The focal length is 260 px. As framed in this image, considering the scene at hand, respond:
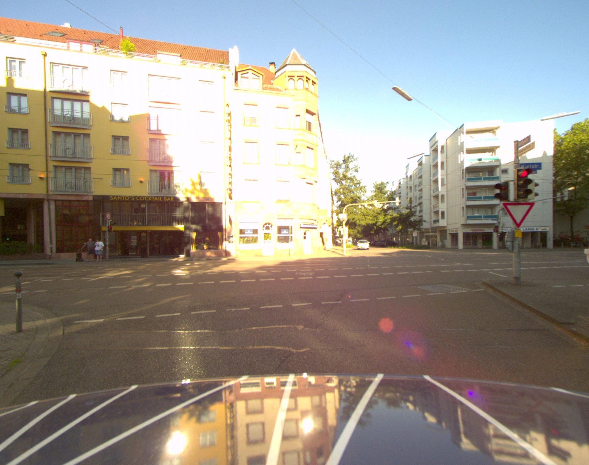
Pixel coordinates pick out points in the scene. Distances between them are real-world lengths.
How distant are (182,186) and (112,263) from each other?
8.26 metres

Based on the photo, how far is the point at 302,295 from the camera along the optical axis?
7327 mm

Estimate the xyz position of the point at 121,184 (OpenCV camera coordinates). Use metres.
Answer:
(-14.56, -3.97, 22.03)

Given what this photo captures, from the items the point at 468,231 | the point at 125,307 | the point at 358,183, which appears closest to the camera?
the point at 125,307

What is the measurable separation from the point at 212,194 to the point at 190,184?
2.00 metres

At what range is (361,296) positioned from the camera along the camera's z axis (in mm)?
7255

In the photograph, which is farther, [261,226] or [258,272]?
[261,226]

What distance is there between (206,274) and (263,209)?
13564 millimetres

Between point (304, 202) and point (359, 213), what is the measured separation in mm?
34017

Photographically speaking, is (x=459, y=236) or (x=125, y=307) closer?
(x=125, y=307)

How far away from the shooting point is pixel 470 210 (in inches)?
1571

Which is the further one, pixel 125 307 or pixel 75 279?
pixel 75 279

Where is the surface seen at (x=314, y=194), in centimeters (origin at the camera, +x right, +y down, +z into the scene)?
(201, -382, 2683)

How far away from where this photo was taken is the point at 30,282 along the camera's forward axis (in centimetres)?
1044

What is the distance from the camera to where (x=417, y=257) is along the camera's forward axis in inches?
826

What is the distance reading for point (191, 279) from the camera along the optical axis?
34.0 feet

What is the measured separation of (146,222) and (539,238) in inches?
2335

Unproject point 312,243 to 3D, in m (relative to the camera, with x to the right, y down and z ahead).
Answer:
(1.88, 1.18, 27.04)

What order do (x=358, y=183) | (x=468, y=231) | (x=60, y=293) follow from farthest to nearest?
(x=358, y=183) > (x=468, y=231) > (x=60, y=293)

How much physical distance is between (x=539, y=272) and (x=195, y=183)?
77.4 ft

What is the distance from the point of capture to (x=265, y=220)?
2474 cm

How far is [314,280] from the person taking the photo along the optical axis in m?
9.79

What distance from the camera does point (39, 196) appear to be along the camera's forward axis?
20.7 meters
